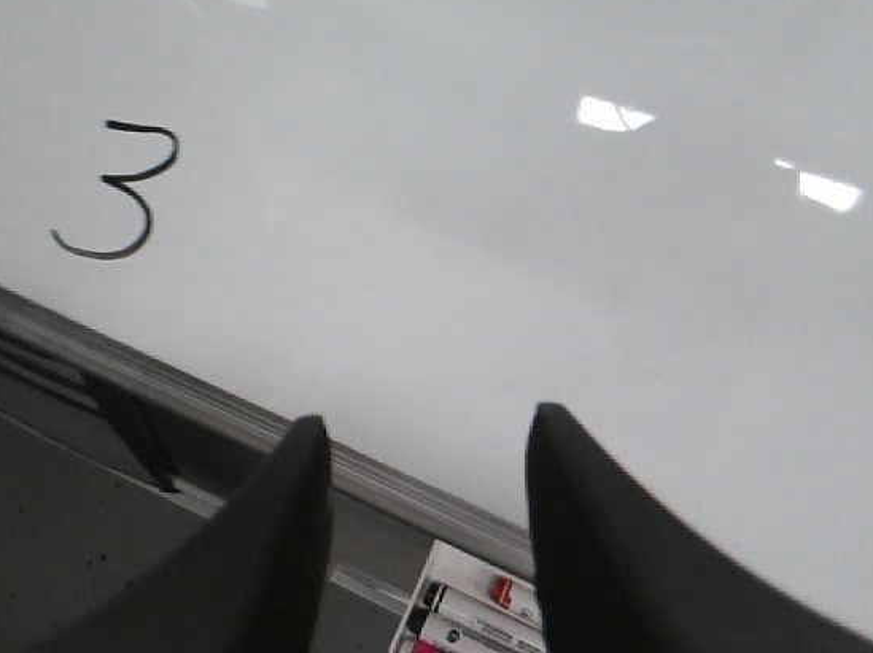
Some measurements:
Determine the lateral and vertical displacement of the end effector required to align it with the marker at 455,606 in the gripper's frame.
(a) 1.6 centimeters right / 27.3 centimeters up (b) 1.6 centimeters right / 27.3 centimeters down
b
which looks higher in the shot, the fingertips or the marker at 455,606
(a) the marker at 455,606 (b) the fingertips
b
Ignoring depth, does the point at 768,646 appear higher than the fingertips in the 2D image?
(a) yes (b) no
b
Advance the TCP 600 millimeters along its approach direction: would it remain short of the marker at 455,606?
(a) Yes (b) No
b
